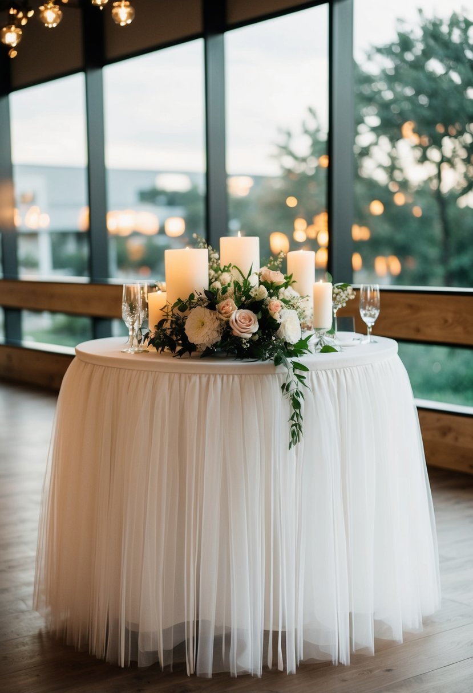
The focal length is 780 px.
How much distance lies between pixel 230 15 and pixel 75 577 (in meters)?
4.43

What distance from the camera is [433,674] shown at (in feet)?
7.09

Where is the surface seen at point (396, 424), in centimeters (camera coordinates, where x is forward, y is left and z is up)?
(234, -48, -24)

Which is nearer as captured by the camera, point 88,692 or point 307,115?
point 88,692

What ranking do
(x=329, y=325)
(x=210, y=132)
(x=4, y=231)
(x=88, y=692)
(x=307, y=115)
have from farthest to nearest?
(x=307, y=115), (x=4, y=231), (x=210, y=132), (x=329, y=325), (x=88, y=692)

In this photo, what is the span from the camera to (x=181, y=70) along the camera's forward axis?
44.9 ft

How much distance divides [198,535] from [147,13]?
520 cm

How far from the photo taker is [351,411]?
7.25ft

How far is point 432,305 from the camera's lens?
13.8 feet

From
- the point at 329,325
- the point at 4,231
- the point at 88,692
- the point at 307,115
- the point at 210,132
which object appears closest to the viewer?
the point at 88,692

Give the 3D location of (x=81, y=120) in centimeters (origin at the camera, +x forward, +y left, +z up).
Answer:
(1025, 205, 298)

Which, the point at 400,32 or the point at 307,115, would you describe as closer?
the point at 400,32

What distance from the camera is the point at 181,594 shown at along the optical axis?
7.05ft

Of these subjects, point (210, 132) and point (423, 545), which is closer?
point (423, 545)

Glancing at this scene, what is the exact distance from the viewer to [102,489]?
2.24 meters

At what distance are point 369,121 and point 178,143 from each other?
4174 mm

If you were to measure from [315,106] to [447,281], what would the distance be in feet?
14.2

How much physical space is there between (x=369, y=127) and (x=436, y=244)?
212cm

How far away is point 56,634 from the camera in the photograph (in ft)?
7.95

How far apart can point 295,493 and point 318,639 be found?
1.47 feet

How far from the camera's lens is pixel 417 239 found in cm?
1223

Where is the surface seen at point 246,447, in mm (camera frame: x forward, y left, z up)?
(2096, -26, -273)

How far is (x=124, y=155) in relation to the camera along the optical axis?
14227mm
